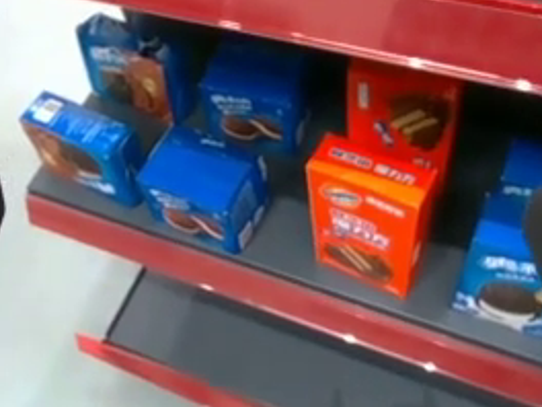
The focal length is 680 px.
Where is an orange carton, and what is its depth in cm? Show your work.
Position in the image: (403, 99)
Edges: (348, 104), (456, 127)
Size in the image = √((456 − 348)² + (127 − 104)²) = 110 px
Physical size ≈ 10.3 cm
Depth = focal length × physical size ÷ size in the image = 680 × 10.3 ÷ 110 = 63.7 cm
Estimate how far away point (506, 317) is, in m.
0.63
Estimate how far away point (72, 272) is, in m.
1.33
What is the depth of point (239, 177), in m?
0.69
